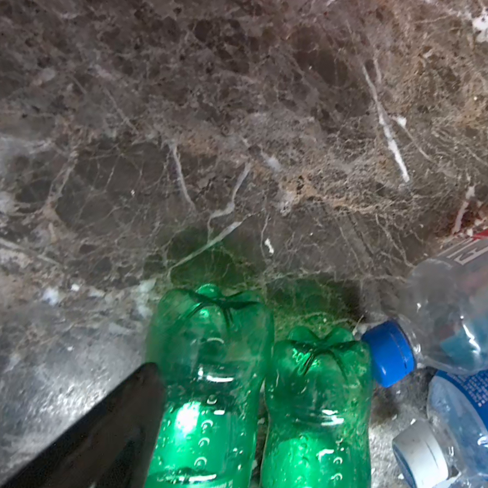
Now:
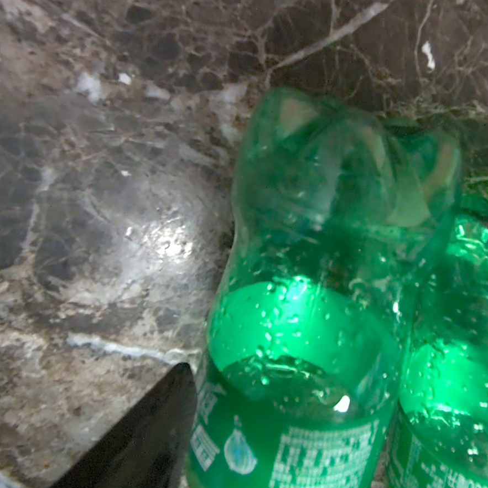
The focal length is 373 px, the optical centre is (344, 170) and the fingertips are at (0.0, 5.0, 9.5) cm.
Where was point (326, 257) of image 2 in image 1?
[196, 384]
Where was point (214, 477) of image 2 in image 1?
out of view
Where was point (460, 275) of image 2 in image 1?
[282, 381]
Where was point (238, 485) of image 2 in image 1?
out of view
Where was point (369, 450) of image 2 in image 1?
out of view
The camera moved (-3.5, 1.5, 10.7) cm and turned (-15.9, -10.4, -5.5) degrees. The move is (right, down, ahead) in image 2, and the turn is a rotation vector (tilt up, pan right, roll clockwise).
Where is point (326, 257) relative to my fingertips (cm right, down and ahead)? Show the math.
In image 1: (196, 384)
Lens distortion: small
Corrected for the turn = (196, 384) rotated by (15.9, 10.4, 5.5) degrees = (269, 246)
Parallax in x = 269 - 326 = -57 px
Pixels from centre = 269 - 344 = -75 px
Depth = (focal length * move right - pixels from centre * move ahead) / parallax = (373 * (-3.5) - (-75) * 10.7) / (-57) = (-1305.5 - (-802.5)) / (-57) = -503 / (-57) = 8.8 cm
Right of the camera = (x - centre x) * depth / focal length = (326 - 344) * 8.8 / 373 = -0.4 cm
Down from the camera = (y - centre y) * depth / focal length = (257 - 170) * 8.8 / 373 = 2.1 cm
Offset = (right, down, depth) - fingertips = (-0.4, 2.1, 8.8) - (0.0, 5.0, 9.5) = (-0.4, -2.9, -0.7) cm
Would the fingertips close on that exact spot? no
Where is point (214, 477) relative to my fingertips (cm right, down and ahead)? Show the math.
In image 1: out of view, so can't triangulate
Depth by eye ≈ 9.3 cm
Right of the camera ≈ -3.2 cm
Down from the camera ≈ 7.2 cm
Offset = (right, down, depth) - fingertips = (-3.2, 7.2, 9.3) - (0.0, 5.0, 9.5) = (-3.2, 2.2, -0.2) cm
Would the fingertips close on that exact spot? maybe
